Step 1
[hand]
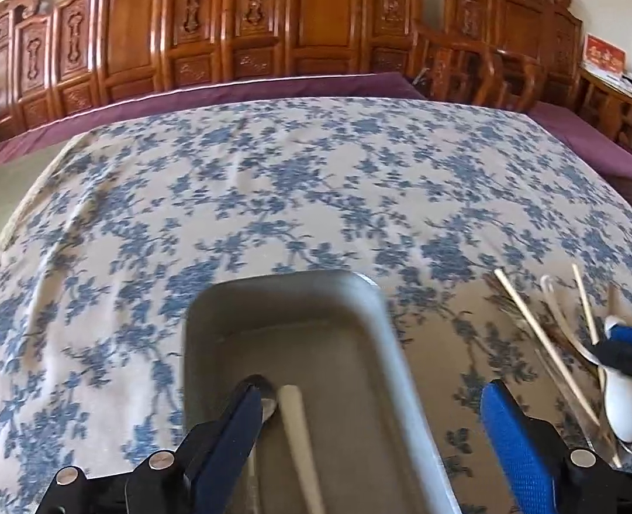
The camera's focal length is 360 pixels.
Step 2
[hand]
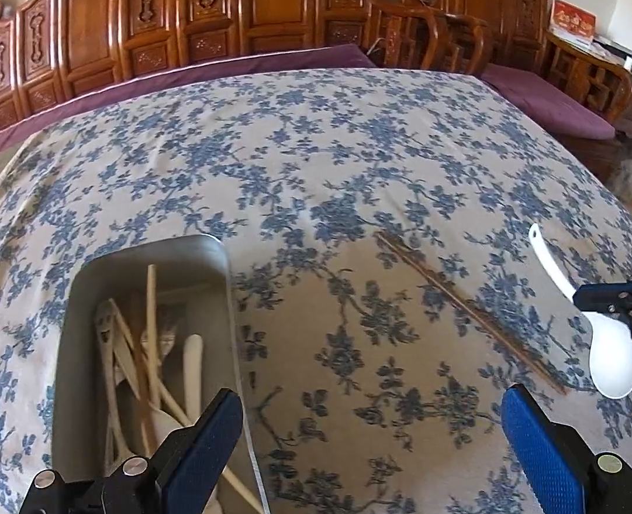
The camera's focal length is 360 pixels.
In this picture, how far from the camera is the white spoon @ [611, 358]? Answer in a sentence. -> The camera sees the white spoon @ [611, 358] at a depth of 19.3 cm.
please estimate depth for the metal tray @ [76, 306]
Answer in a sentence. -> The metal tray @ [76, 306] has a depth from the camera of 21.1 cm.
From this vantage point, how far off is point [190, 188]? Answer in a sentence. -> The camera is separated from point [190, 188] by 37.2 cm.
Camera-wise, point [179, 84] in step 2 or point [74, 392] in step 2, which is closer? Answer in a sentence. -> Between point [74, 392] in step 2 and point [179, 84] in step 2, the nearer to the camera turns out to be point [74, 392] in step 2.
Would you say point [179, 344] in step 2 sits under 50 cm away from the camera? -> yes
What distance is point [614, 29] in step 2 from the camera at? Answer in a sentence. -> Point [614, 29] in step 2 appears at a camera distance of 113.5 cm.
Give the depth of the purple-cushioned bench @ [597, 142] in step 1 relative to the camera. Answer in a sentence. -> Seen from the camera, the purple-cushioned bench @ [597, 142] in step 1 lies at a depth of 89.8 cm.
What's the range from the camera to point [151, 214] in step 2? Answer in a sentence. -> The depth of point [151, 214] in step 2 is 34.4 cm.
